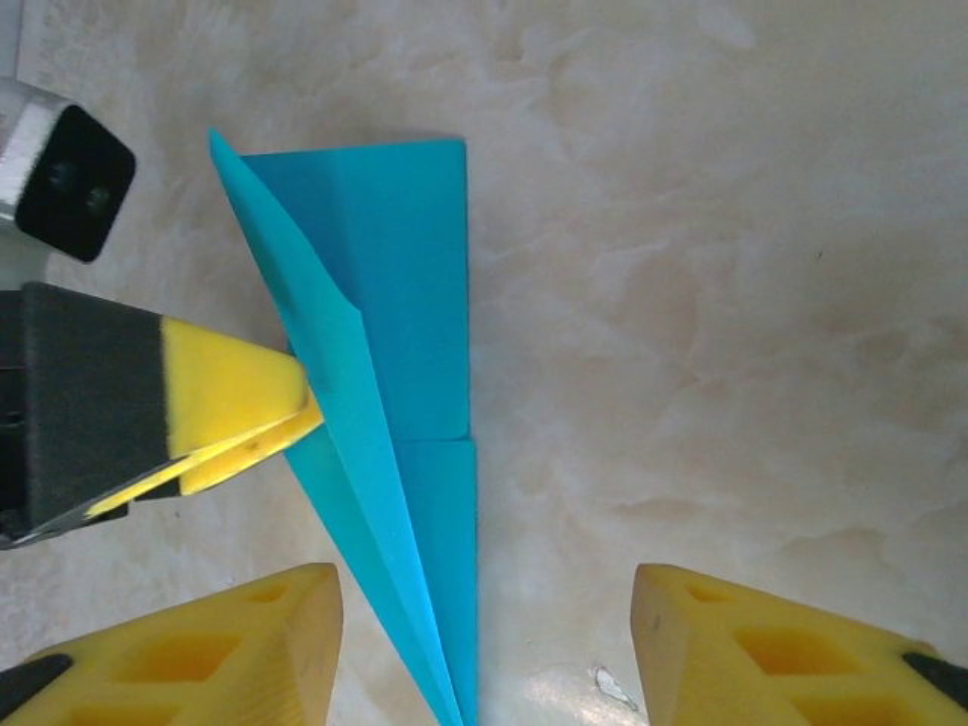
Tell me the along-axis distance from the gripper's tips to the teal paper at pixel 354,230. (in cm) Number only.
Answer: 14
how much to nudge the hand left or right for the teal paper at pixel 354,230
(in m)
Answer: 0.04 left
